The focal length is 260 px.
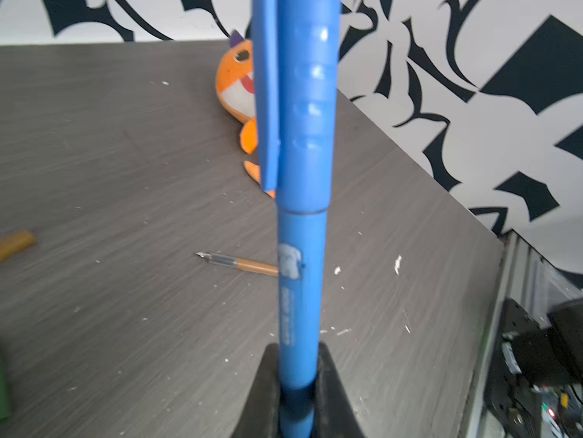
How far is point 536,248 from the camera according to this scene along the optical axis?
22.25 inches

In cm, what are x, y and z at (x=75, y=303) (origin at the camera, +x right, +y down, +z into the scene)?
(-18.8, 6.8, 22.9)

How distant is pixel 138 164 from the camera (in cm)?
32.3

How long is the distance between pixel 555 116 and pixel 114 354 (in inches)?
28.71

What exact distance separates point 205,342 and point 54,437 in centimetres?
11.0

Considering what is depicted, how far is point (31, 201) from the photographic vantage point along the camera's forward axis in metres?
0.258

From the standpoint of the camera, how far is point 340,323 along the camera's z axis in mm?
311

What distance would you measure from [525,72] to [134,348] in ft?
2.319

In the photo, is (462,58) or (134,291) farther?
(462,58)

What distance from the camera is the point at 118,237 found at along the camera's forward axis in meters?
0.270

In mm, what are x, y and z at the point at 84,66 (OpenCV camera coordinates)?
(-303, -209, 376)

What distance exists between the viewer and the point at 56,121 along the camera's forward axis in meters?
0.313

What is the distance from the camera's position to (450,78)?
53.7 centimetres

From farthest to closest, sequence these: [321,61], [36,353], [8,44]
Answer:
1. [8,44]
2. [36,353]
3. [321,61]

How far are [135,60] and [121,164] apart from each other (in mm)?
219

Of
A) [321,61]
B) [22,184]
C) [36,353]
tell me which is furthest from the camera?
[22,184]

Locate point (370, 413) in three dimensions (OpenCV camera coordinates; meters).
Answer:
(0.082, 0.187, 0.271)

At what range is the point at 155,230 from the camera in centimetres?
28.8

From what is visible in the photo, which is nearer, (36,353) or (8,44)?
(36,353)

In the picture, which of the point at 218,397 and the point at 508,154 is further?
the point at 508,154

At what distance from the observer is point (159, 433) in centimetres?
20.7

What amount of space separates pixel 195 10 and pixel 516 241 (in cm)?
81.5

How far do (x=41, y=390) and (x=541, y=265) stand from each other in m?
0.795
